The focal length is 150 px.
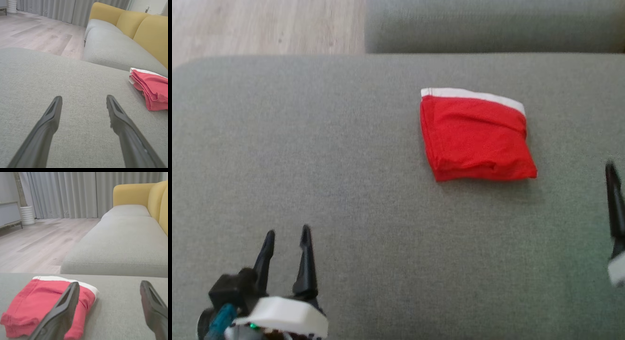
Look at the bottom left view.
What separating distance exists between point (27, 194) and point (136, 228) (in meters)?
3.514

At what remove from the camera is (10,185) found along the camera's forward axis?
333.7cm

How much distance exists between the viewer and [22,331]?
25.1 cm

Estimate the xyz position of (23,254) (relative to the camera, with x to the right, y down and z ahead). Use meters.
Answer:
(-0.677, -0.008, 1.844)

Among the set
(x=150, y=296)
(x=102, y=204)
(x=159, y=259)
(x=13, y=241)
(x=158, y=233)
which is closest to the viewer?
(x=150, y=296)

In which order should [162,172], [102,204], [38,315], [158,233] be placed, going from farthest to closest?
[102,204], [162,172], [158,233], [38,315]

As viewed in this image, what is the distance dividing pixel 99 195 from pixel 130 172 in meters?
0.811

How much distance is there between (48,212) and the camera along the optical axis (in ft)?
13.720

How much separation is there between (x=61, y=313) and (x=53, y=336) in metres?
0.014

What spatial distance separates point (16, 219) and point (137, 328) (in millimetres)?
3281

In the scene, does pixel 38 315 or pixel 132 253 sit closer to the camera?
pixel 38 315

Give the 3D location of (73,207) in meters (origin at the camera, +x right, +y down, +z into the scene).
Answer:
(-0.242, -1.170, 3.963)

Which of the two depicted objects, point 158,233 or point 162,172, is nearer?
point 158,233

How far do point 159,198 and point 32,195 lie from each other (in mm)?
3337

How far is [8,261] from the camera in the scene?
1.707 m

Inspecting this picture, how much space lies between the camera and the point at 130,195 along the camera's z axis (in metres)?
2.659

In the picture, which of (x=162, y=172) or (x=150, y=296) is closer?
(x=150, y=296)

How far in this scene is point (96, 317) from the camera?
0.290m

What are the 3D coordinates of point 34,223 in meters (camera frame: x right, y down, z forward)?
(-1.070, -0.691, 3.629)

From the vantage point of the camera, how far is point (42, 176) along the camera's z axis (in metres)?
3.844

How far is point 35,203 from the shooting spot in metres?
4.123

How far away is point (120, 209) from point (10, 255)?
1520mm

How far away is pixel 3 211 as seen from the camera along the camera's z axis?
9.198 ft
